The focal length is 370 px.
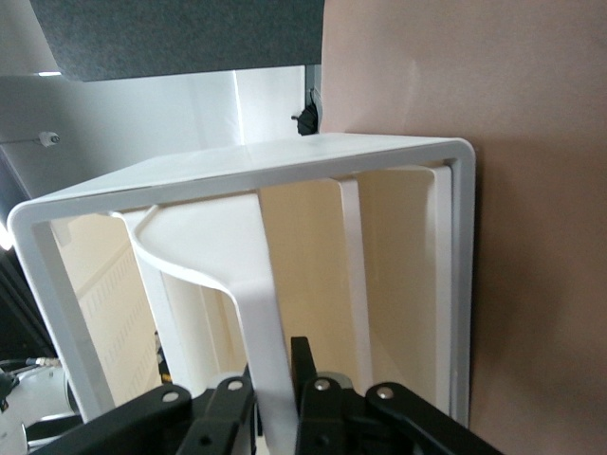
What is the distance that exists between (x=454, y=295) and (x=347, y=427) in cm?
19.9

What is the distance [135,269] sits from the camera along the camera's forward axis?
0.38 metres

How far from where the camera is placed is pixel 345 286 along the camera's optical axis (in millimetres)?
278

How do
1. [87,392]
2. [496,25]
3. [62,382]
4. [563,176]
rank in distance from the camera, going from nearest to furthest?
1. [563,176]
2. [496,25]
3. [87,392]
4. [62,382]

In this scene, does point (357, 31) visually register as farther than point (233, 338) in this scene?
Yes

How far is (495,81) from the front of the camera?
0.23m

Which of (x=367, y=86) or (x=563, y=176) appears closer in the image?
(x=563, y=176)

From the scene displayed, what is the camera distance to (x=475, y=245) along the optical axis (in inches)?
10.71

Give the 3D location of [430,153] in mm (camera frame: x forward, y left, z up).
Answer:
(240, -81, 51)

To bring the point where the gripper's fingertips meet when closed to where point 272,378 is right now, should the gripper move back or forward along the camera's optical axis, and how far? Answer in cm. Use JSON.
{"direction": "back", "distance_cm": 4.6}

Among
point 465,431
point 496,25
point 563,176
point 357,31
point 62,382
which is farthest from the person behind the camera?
point 357,31

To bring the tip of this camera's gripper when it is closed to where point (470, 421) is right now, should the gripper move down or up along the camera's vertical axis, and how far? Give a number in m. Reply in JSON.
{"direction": "down", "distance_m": 0.101}

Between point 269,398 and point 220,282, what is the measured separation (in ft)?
0.14

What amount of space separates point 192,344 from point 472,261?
212mm

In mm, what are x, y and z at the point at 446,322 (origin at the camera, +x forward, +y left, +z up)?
(288, -110, -72)

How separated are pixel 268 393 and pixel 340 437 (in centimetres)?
3.8

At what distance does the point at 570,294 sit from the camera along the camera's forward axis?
0.637ft

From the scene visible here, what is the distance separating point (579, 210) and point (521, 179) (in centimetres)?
4.2

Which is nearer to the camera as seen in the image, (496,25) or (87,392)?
(496,25)

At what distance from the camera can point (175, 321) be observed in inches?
9.29

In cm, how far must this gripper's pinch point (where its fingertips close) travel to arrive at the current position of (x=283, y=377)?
4.8

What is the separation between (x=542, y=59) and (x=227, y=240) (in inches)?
7.36

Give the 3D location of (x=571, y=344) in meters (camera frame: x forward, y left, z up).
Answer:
(0.198, -0.144, -0.061)

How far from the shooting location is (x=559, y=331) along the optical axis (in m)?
0.20

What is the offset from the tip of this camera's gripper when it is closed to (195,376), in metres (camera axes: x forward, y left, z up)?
(0.086, 0.065, -0.037)

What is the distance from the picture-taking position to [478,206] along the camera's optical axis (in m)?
0.26

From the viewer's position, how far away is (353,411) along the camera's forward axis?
11.2cm
